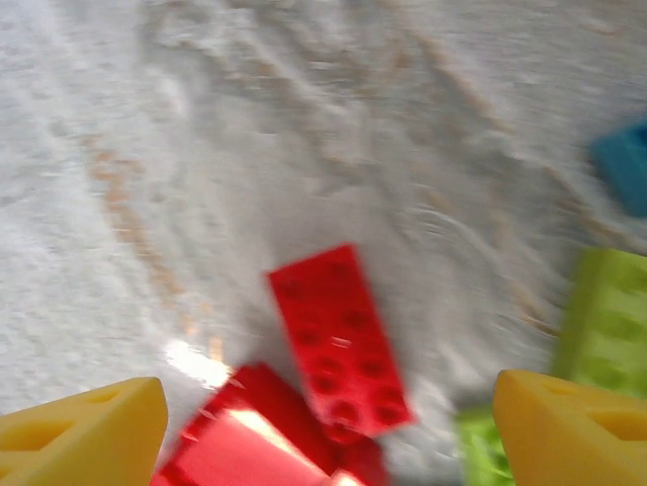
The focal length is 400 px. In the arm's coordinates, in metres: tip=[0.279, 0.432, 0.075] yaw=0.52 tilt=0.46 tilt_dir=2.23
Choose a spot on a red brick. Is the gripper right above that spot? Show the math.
Red brick: at (339, 339)
Going straight down, the gripper lands at: (336, 352)
Error right in the picture ≈ 0.000 m
Error up in the picture ≈ 0.004 m
Picture right, in the arm's axes = (cos(yaw), sin(yaw)) = (cos(0.52), sin(0.52)) = (0.868, 0.497)
Picture up, in the arm's axes = (-sin(yaw), cos(yaw)) = (-0.497, 0.868)
Move = error right · picture right + error up · picture up = 0.000 · (0.868, 0.497) + 0.004 · (-0.497, 0.868) = (-0.002, 0.003) m
Target = tip + move = (0.279, 0.432) + (-0.002, 0.003) = (0.277, 0.435) m
Distance to move = √((-0.002)² + 0.003²) = 0.004 m
Lined up (within 0.02 m)? 0.004 < 0.02, so yes
